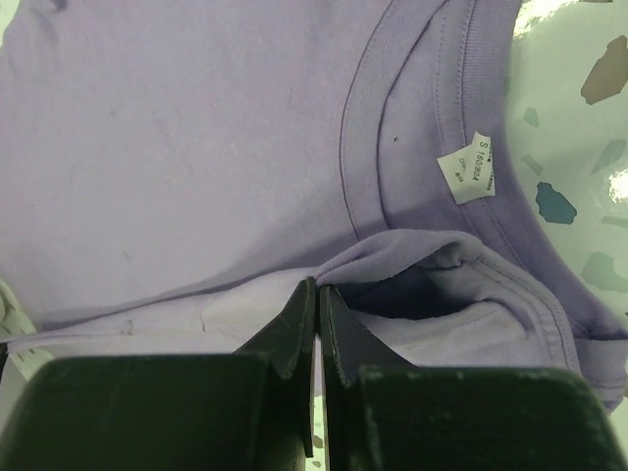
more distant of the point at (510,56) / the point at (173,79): The point at (173,79)
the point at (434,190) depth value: 0.190 m
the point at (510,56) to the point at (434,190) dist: 0.065 m
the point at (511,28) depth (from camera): 0.148 m
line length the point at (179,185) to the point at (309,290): 0.191 m
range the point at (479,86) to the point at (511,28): 0.023 m
